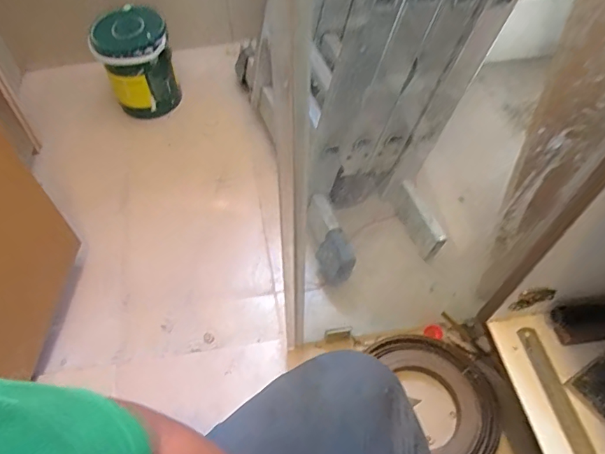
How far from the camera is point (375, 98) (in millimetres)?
783

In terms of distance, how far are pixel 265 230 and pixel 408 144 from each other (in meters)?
0.347

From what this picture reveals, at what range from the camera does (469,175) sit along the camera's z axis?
1093 millimetres

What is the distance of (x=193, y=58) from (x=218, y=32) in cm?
15.8

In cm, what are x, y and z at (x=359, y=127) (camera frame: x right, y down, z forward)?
(9.4, -16.9, 82.5)

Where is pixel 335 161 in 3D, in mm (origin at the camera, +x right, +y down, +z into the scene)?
(57, -119, 875)

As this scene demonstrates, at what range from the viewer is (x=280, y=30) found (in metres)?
1.114

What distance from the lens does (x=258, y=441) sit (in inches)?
17.52

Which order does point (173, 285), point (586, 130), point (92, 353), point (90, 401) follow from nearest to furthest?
point (90, 401) < point (586, 130) < point (92, 353) < point (173, 285)

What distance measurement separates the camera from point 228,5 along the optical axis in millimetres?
1343

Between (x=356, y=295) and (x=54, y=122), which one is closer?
(x=356, y=295)

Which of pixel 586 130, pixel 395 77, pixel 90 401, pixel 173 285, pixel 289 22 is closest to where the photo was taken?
pixel 90 401

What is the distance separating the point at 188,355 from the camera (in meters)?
0.843

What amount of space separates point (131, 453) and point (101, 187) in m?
0.904

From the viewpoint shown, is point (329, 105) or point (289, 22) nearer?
point (329, 105)

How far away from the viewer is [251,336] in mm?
857

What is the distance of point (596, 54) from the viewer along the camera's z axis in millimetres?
398

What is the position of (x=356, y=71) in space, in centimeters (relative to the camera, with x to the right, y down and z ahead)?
(7.8, -23.1, 72.3)

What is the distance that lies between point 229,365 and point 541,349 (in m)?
0.488

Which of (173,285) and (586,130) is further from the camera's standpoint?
(173,285)

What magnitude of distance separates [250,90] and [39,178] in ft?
1.913

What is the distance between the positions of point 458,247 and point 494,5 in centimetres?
41.7

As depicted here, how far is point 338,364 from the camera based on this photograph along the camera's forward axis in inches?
19.23
